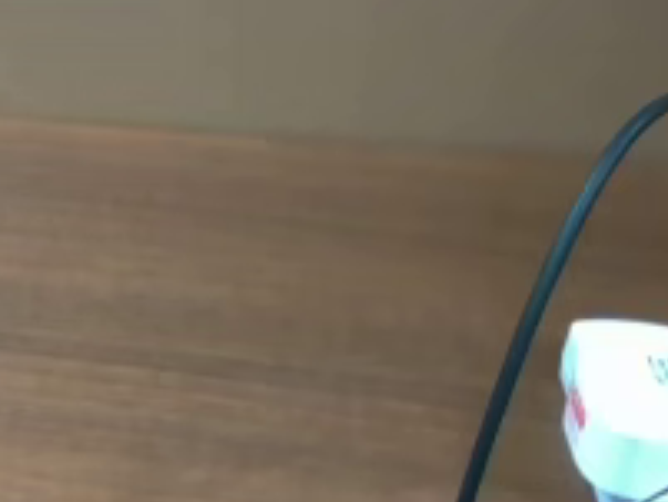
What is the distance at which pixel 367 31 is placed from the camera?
61.3cm

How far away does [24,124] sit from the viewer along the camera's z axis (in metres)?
0.617

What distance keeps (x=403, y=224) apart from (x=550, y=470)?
17.9 centimetres

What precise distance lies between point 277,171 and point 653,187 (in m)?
0.205

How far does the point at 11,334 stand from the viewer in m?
0.439

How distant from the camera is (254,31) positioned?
61.0cm

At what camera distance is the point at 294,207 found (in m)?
0.563

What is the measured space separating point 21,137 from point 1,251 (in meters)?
0.128

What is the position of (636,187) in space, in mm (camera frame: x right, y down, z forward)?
(161, -36, 624)

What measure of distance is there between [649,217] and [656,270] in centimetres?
5.7

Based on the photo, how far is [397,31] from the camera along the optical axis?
0.614m

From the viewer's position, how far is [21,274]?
477mm

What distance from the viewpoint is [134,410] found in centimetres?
40.7

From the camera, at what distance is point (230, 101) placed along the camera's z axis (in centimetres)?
63.1

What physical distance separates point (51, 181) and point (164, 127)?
0.304 feet

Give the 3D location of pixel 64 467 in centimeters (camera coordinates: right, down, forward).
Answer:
(-9.5, 7.6, 37.5)

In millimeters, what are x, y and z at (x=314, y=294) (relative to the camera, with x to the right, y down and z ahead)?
(-11, 19, 491)
